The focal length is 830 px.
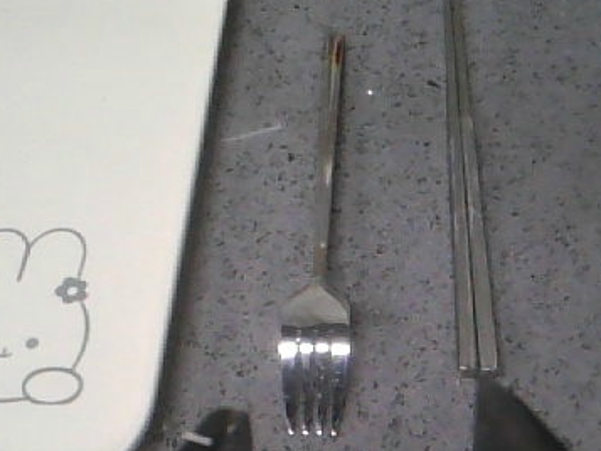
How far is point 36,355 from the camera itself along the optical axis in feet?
0.994

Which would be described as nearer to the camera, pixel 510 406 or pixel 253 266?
pixel 510 406

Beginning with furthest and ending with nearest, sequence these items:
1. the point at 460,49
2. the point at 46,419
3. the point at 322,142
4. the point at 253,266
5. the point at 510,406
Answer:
the point at 460,49 → the point at 322,142 → the point at 253,266 → the point at 46,419 → the point at 510,406

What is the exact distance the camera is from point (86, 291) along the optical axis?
0.316 metres

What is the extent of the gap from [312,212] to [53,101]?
128mm

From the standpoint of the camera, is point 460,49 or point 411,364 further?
point 460,49

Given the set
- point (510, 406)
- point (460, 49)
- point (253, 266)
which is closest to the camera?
point (510, 406)

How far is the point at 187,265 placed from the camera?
32.0 cm

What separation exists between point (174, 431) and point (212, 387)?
0.019 m

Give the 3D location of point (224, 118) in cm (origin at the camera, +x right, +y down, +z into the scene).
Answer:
(-3.2, -4.6, 35.8)

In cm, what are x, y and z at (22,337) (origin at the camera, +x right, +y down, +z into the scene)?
(-10.0, 4.1, 30.8)

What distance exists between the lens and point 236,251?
321 mm

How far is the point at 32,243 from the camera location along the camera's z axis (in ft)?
1.081

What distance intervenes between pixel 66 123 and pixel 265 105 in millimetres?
84

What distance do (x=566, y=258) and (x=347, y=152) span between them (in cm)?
9.8

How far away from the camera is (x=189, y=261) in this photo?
1.053 feet

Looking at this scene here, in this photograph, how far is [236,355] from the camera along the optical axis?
298mm

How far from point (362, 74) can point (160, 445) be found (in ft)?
0.587

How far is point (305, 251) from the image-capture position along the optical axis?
12.56 inches

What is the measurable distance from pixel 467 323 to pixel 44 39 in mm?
233

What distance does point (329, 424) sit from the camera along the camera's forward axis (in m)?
0.281

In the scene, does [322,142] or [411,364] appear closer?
[411,364]

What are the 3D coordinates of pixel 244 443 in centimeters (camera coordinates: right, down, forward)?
(-0.7, 2.9, 10.9)
